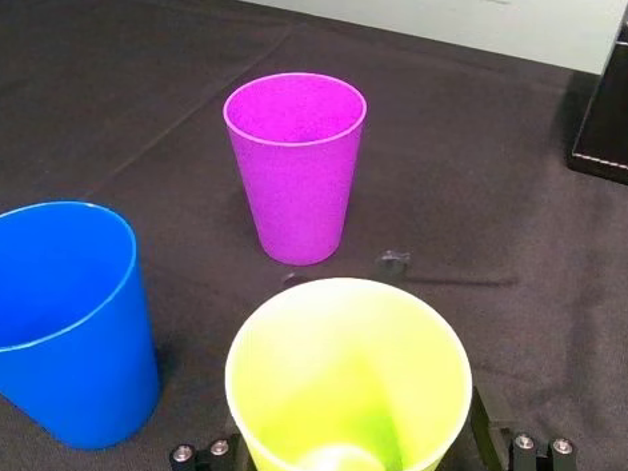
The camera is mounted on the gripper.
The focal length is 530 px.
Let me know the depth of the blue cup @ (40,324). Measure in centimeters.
about 21.1 cm
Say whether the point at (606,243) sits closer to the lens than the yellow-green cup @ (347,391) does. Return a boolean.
false
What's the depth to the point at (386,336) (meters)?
about 0.164 m
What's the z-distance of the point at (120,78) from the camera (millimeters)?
about 429 mm
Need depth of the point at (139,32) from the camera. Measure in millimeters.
about 495 mm
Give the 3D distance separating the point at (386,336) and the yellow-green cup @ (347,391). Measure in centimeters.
about 2.7 cm
